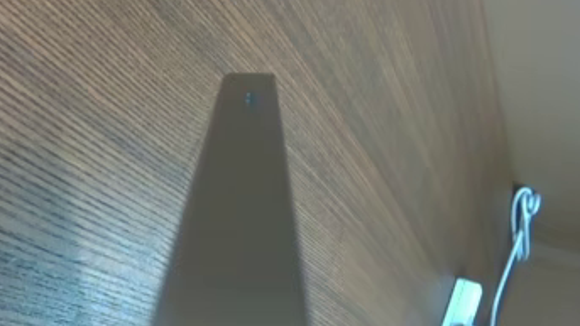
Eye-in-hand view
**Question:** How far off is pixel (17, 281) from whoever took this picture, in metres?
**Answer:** ~0.171 metres

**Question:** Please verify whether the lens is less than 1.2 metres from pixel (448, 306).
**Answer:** yes

